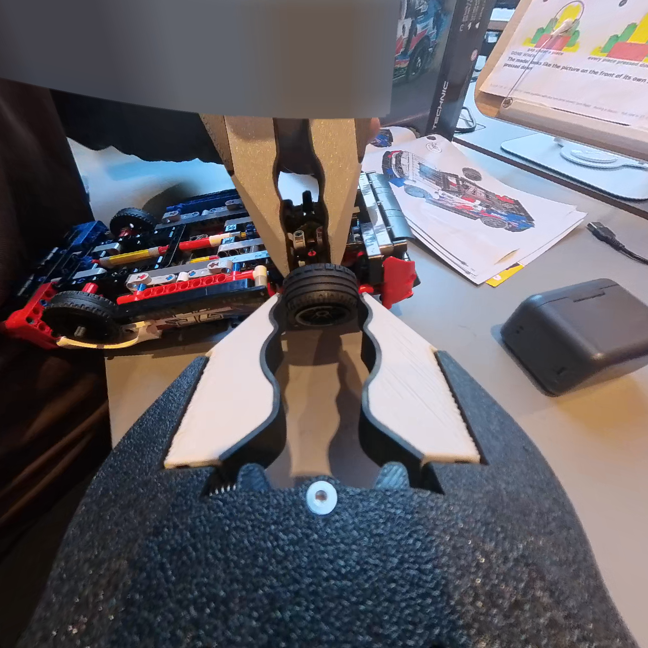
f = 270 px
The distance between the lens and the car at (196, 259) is 20.1 centimetres.
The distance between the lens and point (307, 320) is 14.8 centimetres.
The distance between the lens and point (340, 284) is 13.8 centimetres.
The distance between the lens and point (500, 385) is 19.5 centimetres.
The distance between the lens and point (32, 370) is 19.6 centimetres.
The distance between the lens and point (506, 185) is 38.7 centimetres.
